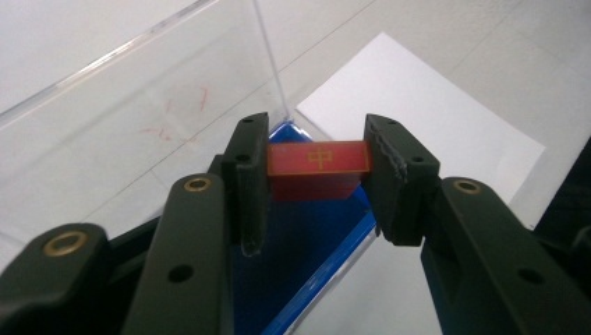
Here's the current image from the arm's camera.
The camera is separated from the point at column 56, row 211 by 6.8 inches.
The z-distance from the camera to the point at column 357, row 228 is 6.6 inches.
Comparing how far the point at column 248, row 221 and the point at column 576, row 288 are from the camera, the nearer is the point at column 576, row 288.
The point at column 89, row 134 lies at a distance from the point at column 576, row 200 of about 12.7 inches.
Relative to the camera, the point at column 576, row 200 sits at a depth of 7.8 inches.
